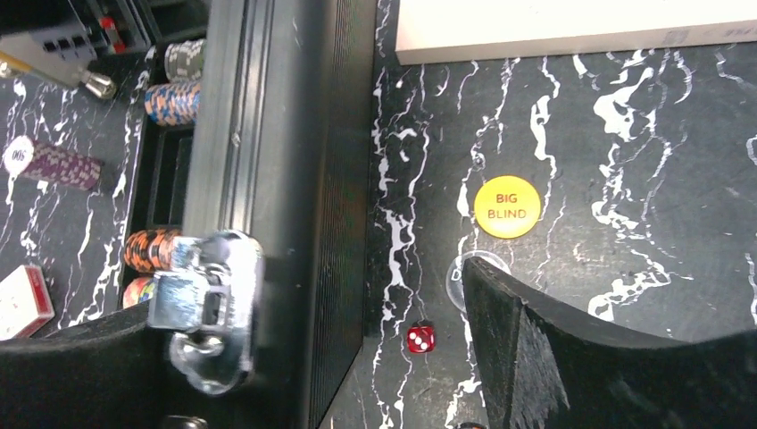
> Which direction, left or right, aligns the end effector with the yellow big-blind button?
From what I can see, right.
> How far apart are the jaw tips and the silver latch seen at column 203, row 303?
roughly 78 millimetres
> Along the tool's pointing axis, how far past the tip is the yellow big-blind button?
117 millimetres from the fingertips.
